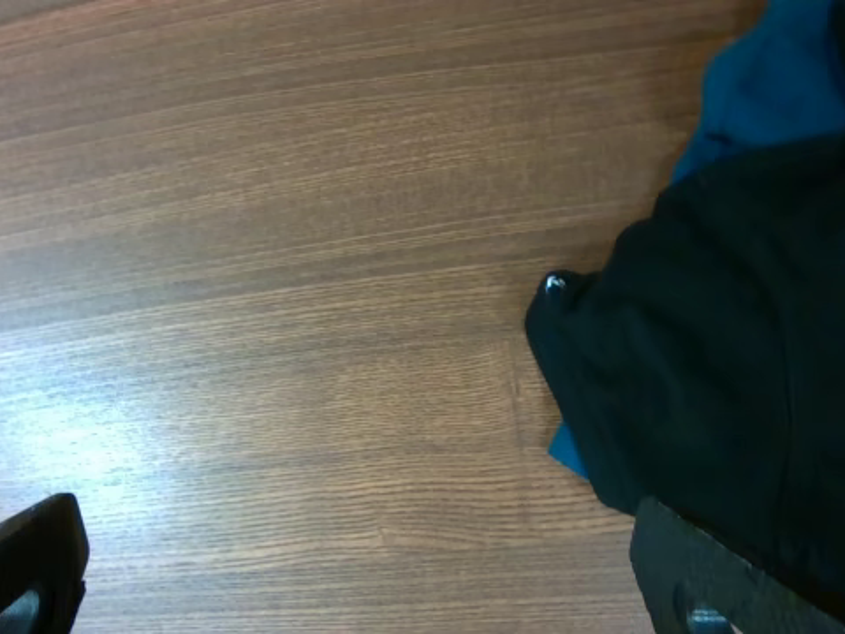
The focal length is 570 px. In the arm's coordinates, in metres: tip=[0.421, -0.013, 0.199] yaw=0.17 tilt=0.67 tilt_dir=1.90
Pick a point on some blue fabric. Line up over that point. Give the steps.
Blue fabric: at (777, 95)
Where the gripper would land: (421, 474)
Offset right in the image ≈ 0.181 m
Offset up in the image ≈ 0.186 m
Image right, in the arm's axes = (cos(yaw), sin(yaw)) = (cos(0.17), sin(0.17)) = (0.986, 0.169)
Image up, in the arm's axes = (-sin(yaw), cos(yaw)) = (-0.169, 0.986)
Move = offset right × image right + offset up × image up = 0.181 × (0.986, 0.169) + 0.186 × (-0.169, 0.986) = (0.147, 0.214) m
Goal = tip + move = (0.421, -0.013) + (0.147, 0.214) = (0.568, 0.201) m
Distance to move = √(0.147² + 0.214²) = 0.260 m
Already lined up (within 0.02 m)? 0.260 ≥ 0.02, so no
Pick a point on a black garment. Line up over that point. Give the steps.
Black garment: at (738, 353)
Where the gripper would land: (421, 474)
Offset right in the image ≈ 0.149 m
Offset up in the image ≈ 0.058 m
Image right, in the arm's axes = (cos(yaw), sin(yaw)) = (cos(0.17), sin(0.17)) = (0.986, 0.169)
Image up, in the arm's axes = (-sin(yaw), cos(yaw)) = (-0.169, 0.986)
Move = offset right × image right + offset up × image up = 0.149 × (0.986, 0.169) + 0.058 × (-0.169, 0.986) = (0.137, 0.082) m
Goal = tip + move = (0.421, -0.013) + (0.137, 0.082) = (0.558, 0.069) m
Distance to move = √(0.137² + 0.082²) = 0.160 m
Already lined up (within 0.02 m)? 0.160 ≥ 0.02, so no
